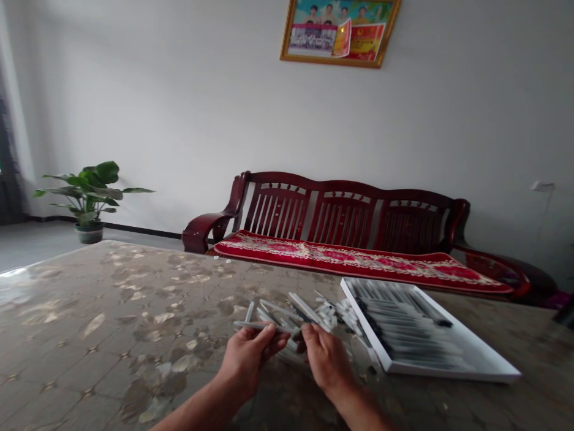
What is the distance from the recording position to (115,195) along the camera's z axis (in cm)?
134.8

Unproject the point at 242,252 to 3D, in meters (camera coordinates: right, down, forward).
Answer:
(-0.239, 0.260, 1.028)

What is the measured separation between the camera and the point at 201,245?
3.280ft

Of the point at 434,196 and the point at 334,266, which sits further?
the point at 434,196

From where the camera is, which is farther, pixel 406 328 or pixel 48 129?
pixel 48 129

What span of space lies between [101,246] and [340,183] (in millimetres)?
1407

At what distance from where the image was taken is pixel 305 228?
4.875ft

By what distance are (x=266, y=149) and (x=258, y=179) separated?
1.212 feet

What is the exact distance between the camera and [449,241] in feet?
4.825

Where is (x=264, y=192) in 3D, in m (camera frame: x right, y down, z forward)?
(-0.176, -0.238, 1.485)

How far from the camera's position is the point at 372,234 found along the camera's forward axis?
149.0 cm

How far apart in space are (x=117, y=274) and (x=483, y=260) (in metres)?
1.804

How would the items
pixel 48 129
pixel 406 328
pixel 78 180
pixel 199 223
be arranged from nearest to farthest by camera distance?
pixel 406 328
pixel 199 223
pixel 78 180
pixel 48 129

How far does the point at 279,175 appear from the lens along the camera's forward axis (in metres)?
1.447

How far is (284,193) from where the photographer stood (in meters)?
1.488

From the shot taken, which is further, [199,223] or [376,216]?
[376,216]

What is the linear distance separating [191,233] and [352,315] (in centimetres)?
82.8

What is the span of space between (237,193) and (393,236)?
127.5 centimetres

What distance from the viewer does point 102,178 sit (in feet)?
4.906

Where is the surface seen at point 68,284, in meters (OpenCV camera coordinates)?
(-0.548, 0.231, 0.477)

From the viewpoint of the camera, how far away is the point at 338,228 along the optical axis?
1.497 m

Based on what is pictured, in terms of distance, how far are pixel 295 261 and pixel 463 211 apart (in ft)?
4.465

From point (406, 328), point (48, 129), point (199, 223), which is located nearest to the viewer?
point (406, 328)
